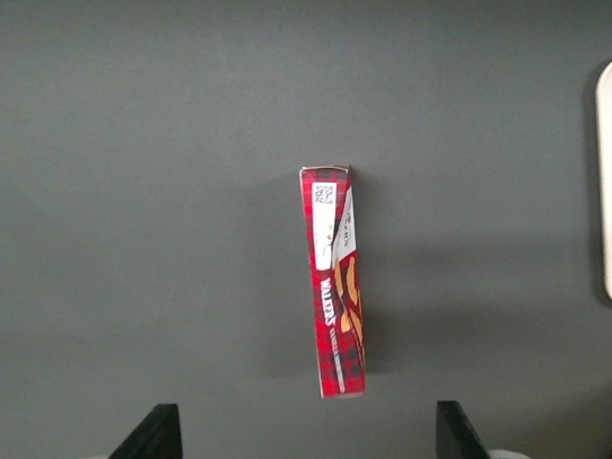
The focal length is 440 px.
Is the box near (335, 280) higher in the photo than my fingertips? yes
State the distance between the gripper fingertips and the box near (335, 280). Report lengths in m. 0.228
